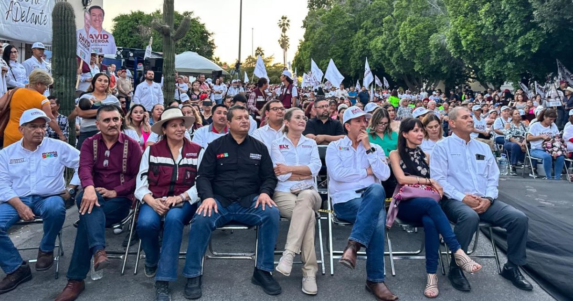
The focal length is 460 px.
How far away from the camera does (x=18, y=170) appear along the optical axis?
4.71 metres

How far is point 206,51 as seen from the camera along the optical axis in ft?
185

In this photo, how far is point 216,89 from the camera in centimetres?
1903

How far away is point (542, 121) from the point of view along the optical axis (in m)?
10.6

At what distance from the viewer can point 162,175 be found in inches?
181

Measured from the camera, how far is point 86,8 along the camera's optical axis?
20047 millimetres

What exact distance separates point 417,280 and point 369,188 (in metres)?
1.01

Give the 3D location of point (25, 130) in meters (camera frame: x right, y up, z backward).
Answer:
(-2.67, 0.21, -4.75)

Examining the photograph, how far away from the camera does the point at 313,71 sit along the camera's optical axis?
2112 cm

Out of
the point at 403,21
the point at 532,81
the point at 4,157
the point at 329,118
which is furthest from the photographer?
the point at 403,21

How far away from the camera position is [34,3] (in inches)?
521

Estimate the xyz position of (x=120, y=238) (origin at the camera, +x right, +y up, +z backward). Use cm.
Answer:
(-205, -108, -571)

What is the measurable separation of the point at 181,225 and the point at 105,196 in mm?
976

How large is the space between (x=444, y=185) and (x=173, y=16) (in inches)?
453

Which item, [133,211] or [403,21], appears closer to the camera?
[133,211]

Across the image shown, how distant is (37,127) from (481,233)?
217 inches

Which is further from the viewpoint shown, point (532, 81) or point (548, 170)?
point (532, 81)

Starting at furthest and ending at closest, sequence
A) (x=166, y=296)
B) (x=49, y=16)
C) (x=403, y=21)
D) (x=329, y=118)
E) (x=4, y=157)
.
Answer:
(x=403, y=21)
(x=49, y=16)
(x=329, y=118)
(x=4, y=157)
(x=166, y=296)

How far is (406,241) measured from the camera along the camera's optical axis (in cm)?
575

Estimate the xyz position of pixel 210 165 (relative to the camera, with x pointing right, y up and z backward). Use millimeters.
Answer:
(-761, -146, -4641)

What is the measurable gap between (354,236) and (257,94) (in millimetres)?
7538

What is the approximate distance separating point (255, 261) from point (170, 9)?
37.1 feet

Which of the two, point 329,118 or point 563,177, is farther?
point 563,177
